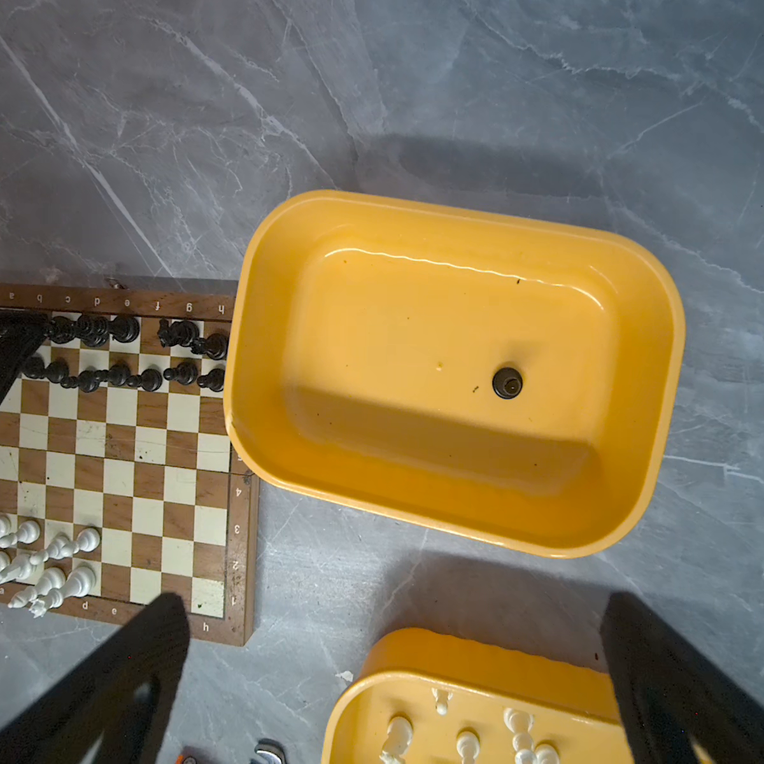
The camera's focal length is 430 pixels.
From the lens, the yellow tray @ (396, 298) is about 30 centimetres away.
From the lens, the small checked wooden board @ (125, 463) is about 32 centimetres away.
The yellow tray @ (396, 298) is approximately 16 centimetres in width.
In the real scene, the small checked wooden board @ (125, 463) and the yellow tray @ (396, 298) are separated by 24 centimetres, point to point.
